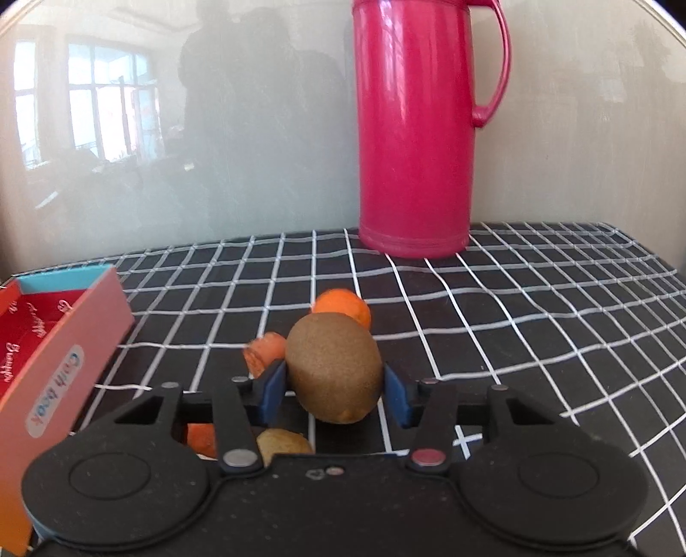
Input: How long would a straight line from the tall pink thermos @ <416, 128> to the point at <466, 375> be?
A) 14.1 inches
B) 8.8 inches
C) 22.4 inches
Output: B)
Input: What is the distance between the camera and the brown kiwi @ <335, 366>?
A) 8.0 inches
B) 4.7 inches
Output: B)
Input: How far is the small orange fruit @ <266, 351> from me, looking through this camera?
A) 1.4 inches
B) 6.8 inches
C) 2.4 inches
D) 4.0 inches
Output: B)
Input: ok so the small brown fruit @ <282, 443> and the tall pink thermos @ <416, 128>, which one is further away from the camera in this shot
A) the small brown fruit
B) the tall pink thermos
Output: B)
